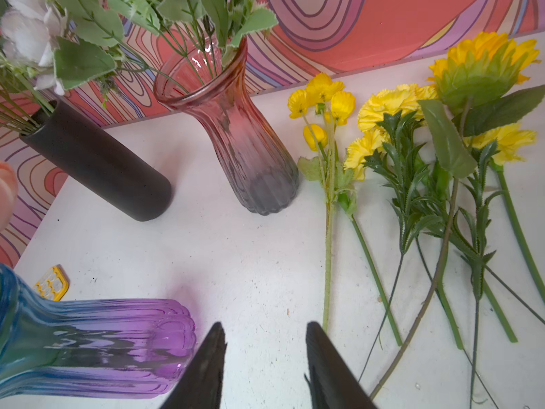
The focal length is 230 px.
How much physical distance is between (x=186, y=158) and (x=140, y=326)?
0.34 m

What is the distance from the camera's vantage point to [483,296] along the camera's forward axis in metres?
0.24

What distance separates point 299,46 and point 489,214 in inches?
16.20

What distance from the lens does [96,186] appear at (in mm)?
357

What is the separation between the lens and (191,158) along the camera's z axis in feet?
1.63

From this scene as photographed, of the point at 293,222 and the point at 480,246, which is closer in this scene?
the point at 480,246

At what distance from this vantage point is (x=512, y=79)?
0.24m

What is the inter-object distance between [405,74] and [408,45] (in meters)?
0.07

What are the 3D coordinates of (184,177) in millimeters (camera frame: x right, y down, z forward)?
(-186, -54, 476)

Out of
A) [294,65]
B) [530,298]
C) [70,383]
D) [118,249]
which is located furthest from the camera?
[294,65]

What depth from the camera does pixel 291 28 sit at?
0.44 metres

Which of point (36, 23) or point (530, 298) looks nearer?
point (36, 23)

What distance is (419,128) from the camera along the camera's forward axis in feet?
1.15

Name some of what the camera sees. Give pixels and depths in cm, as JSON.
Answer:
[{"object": "sunflower", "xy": [478, 60], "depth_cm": 24.2}]

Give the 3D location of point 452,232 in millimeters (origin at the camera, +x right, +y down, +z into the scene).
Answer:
(189, 28, 248)

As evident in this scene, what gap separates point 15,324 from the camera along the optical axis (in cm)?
14.6

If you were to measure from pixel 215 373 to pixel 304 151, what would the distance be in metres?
0.37

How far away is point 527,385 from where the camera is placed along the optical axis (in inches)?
8.22
